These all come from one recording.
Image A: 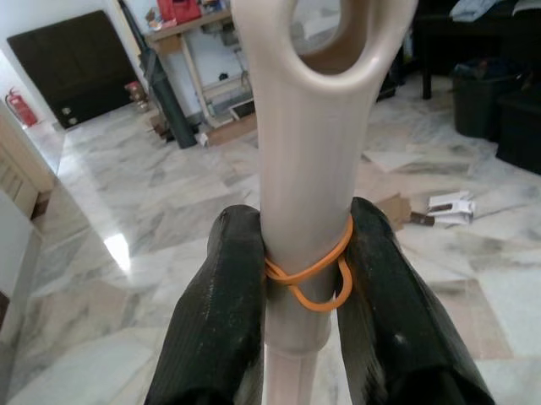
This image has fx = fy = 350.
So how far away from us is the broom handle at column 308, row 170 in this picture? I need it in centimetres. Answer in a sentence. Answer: The depth is 6.5 centimetres.
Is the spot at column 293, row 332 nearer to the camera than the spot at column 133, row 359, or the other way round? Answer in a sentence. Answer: The spot at column 293, row 332 is the nearer one.
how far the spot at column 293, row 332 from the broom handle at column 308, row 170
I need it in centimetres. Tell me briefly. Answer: About 5.1 centimetres.
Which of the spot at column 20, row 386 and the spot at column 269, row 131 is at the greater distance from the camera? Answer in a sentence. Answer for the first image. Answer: That's the spot at column 20, row 386.
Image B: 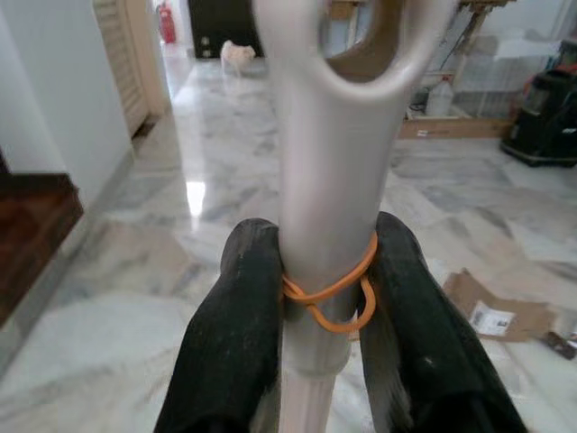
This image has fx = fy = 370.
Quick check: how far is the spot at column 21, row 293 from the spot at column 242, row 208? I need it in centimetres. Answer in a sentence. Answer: They're about 75.7 centimetres apart.
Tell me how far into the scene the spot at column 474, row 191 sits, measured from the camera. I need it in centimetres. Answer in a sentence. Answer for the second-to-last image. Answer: It's 124.3 centimetres away.
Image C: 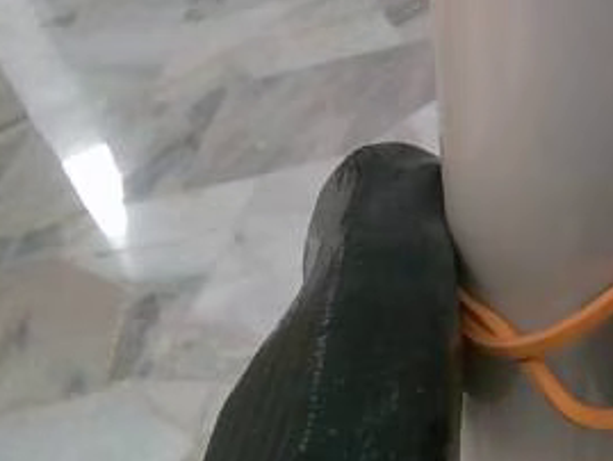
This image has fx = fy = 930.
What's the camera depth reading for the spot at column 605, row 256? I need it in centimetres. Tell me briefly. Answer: Maybe 7.2 centimetres.
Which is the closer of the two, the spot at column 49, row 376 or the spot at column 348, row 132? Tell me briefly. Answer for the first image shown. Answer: The spot at column 348, row 132, I think.
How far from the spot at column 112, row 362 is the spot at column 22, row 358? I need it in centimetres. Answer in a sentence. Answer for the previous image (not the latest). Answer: It comes to 22.6 centimetres.
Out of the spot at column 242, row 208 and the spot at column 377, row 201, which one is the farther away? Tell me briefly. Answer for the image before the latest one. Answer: The spot at column 242, row 208.
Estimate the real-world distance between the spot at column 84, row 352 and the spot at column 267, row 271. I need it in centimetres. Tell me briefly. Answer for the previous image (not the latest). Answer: Roughly 105.9 centimetres.
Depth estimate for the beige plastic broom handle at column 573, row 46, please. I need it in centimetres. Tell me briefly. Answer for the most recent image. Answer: Close to 6.2 centimetres.
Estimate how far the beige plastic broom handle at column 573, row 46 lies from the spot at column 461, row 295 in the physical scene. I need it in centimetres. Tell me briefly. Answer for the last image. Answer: Around 2.6 centimetres.
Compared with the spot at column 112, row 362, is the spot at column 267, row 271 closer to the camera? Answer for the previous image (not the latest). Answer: yes
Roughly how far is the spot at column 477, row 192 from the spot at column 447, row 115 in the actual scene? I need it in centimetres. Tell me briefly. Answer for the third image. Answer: Around 0.7 centimetres.
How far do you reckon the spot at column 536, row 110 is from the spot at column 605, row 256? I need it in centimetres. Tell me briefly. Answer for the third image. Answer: 1.5 centimetres
